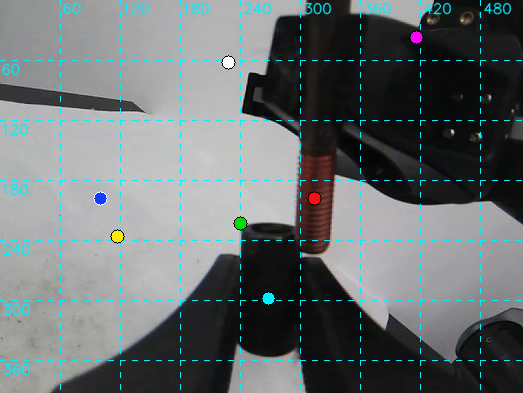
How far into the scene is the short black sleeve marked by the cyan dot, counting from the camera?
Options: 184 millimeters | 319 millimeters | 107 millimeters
107 millimeters
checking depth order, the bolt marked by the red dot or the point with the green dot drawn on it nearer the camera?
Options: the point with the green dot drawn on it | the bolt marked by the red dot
the bolt marked by the red dot
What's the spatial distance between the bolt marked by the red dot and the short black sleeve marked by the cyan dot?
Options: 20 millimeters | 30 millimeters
30 millimeters
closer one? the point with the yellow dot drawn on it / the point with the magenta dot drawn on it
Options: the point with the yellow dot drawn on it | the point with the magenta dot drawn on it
the point with the magenta dot drawn on it
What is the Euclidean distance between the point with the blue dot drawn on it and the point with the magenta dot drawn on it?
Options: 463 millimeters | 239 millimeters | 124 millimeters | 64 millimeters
463 millimeters
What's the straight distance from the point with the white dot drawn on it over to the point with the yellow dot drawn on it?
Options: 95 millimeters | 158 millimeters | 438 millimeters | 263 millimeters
438 millimeters
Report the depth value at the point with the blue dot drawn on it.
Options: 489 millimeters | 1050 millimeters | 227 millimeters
489 millimeters
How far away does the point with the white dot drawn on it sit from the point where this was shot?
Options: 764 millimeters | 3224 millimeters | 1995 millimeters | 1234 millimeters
764 millimeters
